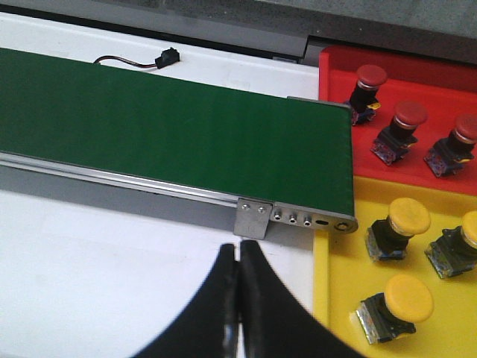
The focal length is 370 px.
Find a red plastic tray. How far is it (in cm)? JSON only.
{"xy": [443, 86], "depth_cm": 58.0}
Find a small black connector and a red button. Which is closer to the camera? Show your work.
Small black connector: at (169, 56), depth ≈ 56.0 cm
Red button: at (371, 74), depth ≈ 46.2 cm
Depths: 46.2 < 56.0
Answer: red button
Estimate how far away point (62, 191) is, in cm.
41.5
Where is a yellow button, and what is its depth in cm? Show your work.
Position in the image: (408, 297)
Edge pixels: (402, 319), (416, 278)
Span in pixels = sqrt((416 - 402)^2 + (319 - 278)^2) = 43 px
True span ≈ 3.5 cm
Distance = focal length * true span / span in pixels = 370 * 3.5 / 43 = 30.1 cm
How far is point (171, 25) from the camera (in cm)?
59.0
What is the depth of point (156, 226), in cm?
39.7
